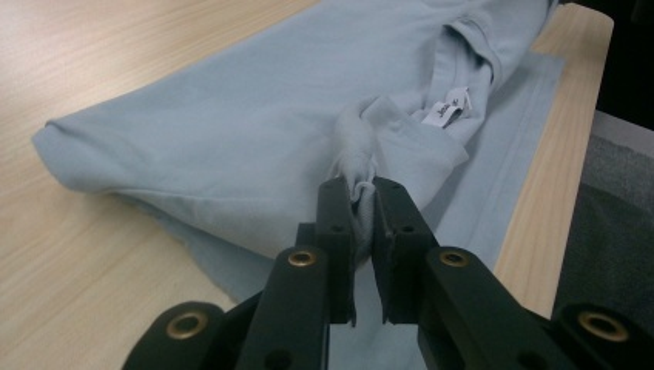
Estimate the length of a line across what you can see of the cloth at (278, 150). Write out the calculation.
True size: about 35.3 cm
Edges: (62, 182), (547, 111)
Size in the image = sqrt((547 - 62)^2 + (182 - 111)^2) = 490 px
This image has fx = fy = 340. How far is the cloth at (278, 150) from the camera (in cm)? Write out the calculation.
Depth = focal length * true size / size in the image = 340 * 35.3 / 490 = 24.5 cm
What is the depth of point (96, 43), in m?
0.269
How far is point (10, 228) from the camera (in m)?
0.167
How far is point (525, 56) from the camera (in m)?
0.344
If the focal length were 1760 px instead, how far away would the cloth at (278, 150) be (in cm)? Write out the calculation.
Depth = focal length * true size / size in the image = 1760 * 35.3 / 490 = 126.8 cm
